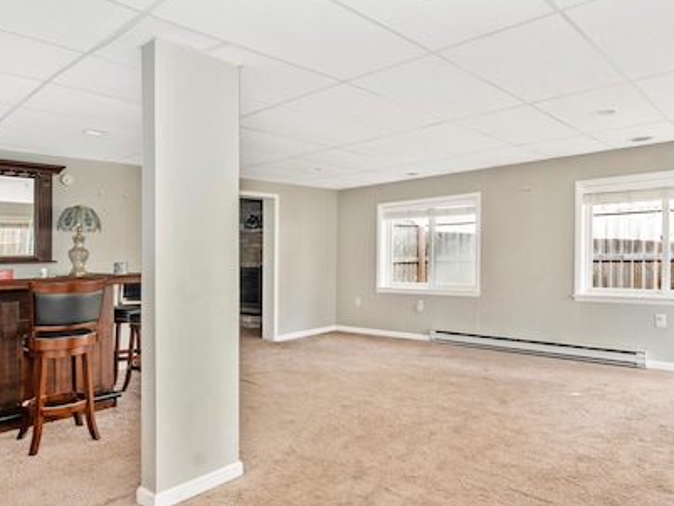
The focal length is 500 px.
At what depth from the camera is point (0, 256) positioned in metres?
4.99

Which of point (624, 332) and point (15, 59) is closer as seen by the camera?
point (15, 59)

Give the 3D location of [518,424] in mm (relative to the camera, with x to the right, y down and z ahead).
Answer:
(1300, 1232, 3537)

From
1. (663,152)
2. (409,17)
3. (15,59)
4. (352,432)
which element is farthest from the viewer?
(663,152)

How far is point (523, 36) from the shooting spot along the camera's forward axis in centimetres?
254

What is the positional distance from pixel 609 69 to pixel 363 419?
2.79 metres

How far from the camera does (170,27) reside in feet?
7.83

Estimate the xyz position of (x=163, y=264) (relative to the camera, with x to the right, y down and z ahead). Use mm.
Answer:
(-831, 61, 2411)

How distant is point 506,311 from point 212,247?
181 inches

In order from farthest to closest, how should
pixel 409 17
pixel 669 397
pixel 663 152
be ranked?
pixel 663 152, pixel 669 397, pixel 409 17

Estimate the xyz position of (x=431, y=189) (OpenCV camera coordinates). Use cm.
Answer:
(131, -87, 700)

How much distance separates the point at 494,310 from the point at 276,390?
3.20 metres

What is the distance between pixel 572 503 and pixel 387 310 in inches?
202

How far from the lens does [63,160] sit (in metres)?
5.44

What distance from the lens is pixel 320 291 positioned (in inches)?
310

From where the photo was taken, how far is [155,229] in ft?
7.85

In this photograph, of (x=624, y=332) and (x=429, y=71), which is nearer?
(x=429, y=71)

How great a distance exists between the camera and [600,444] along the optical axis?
315 cm

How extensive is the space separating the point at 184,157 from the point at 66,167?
12.0 feet

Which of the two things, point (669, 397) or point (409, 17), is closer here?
point (409, 17)

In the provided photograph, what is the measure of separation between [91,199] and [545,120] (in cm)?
470

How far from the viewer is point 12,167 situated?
199 inches

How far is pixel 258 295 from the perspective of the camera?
8.35m
